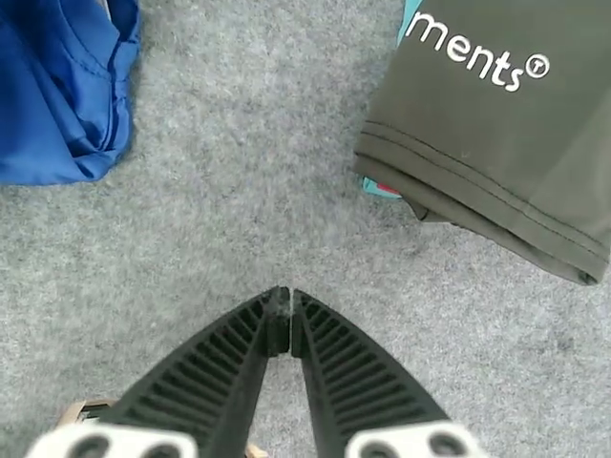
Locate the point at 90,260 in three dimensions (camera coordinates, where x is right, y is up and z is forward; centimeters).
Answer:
(-12.9, -1.7, 24.8)

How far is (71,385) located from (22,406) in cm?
3.0

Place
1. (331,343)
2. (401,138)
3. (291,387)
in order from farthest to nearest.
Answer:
1. (291,387)
2. (401,138)
3. (331,343)

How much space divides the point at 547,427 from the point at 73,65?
38.4 centimetres

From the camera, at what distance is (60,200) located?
0.794ft

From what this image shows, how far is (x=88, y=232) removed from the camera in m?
0.246

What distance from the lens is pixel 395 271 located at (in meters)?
0.283

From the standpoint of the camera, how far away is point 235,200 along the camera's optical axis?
0.259m

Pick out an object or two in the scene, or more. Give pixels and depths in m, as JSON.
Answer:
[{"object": "folded olive shirt", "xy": [496, 133], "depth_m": 0.222}, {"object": "blue shirt", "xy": [58, 94], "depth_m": 0.219}]

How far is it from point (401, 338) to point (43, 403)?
22.2cm

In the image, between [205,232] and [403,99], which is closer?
[403,99]

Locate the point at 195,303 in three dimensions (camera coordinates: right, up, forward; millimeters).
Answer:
(-73, -45, 261)

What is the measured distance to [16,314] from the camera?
244mm

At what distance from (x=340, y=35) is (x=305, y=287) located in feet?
0.510

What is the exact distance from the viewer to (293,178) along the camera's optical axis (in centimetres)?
26.4

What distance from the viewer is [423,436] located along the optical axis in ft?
0.243

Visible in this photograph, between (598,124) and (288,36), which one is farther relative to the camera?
(288,36)

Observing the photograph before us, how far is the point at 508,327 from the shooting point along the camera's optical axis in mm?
302
